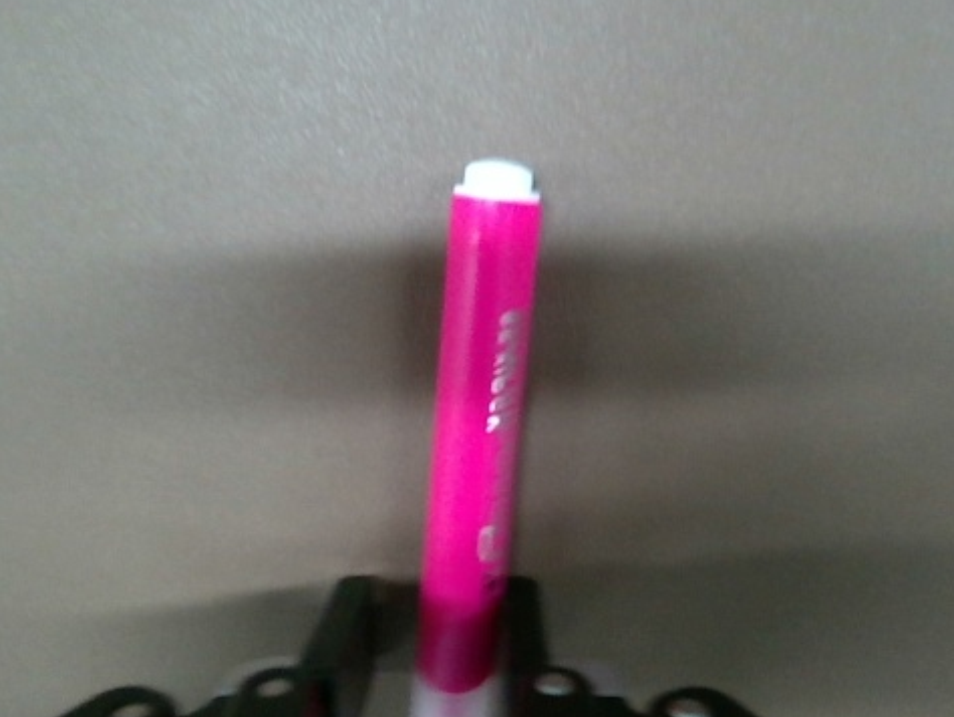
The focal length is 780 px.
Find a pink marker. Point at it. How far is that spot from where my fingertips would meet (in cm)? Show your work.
Where the fingertips would meet: pixel (436, 626), depth ≈ 16.4 cm
Pink marker: pixel (494, 226), depth ≈ 11.8 cm
Ahead = object depth − fingertip depth = 11.8 − 16.4 = -4.6 cm
Right of the fingertips ≈ 1.2 cm
Down from the fingertips ≈ -7.8 cm
Straight-line distance = √(ahead² + right² + down²) = √((-4.6)² + 1.2² + (-7.8)²) = 9.1 cm
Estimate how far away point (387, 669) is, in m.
0.15
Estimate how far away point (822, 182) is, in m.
0.13
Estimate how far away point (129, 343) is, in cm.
13.6
